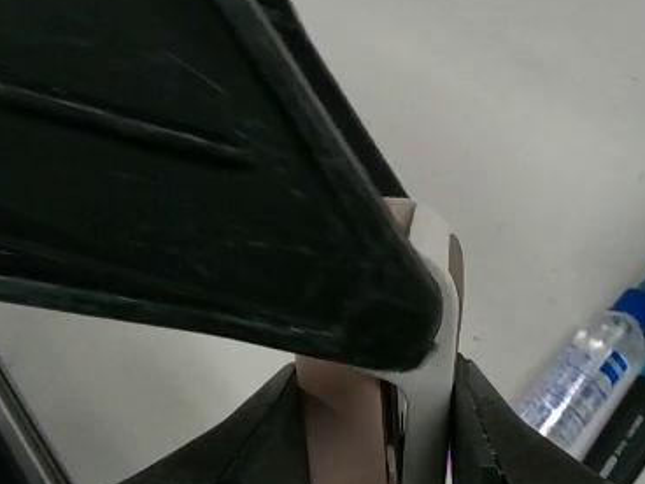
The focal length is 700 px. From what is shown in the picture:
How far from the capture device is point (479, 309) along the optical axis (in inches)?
15.05

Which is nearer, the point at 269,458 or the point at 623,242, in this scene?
the point at 269,458

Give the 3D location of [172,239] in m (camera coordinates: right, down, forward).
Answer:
(-0.019, 0.000, 0.093)

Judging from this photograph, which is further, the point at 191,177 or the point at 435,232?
the point at 435,232

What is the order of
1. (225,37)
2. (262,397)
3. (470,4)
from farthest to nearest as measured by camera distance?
(470,4) > (262,397) > (225,37)

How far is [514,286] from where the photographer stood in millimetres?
384

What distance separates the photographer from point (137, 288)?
9.2 centimetres

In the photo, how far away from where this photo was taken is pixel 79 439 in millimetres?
402

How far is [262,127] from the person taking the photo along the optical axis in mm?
90

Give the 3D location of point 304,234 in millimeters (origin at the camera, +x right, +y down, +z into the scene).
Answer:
(-2, -1, 93)

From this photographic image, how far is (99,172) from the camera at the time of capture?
0.092 m

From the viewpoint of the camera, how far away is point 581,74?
1.499 ft

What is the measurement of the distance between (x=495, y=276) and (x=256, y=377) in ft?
0.484

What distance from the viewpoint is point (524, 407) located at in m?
0.332

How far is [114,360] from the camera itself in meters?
0.425

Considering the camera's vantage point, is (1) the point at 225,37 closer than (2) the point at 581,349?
Yes

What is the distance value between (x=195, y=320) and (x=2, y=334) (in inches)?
16.14

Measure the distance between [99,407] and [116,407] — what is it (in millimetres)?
11

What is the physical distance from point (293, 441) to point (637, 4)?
18.56 inches

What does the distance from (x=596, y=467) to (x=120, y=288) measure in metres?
0.288

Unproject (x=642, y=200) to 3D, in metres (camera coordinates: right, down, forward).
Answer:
(0.189, -0.025, 0.393)

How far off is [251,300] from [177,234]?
0.013m

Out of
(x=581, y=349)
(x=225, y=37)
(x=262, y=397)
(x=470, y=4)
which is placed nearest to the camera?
(x=225, y=37)
